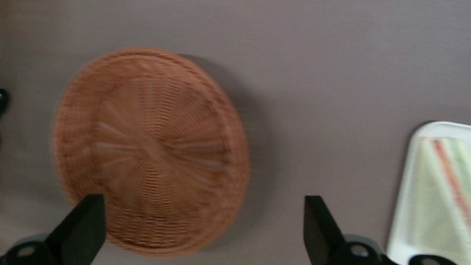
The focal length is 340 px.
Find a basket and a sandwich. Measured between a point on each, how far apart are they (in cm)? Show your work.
Basket: at (150, 151), depth ≈ 50.9 cm
Sandwich: at (459, 202), depth ≈ 41.9 cm
Offset in the image plane ≈ 40.3 cm
Depth offset = 50.9 - 41.9 = 9.0 cm
Total distance = sqrt(offset in the image plane^2 + depth offset^2) = sqrt(40.3^2 + 9.0^2) = 41.3 cm
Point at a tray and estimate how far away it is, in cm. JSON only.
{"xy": [407, 207], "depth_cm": 43.4}
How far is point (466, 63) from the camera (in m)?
0.41
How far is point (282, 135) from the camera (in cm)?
47.0
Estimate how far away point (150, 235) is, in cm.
49.4
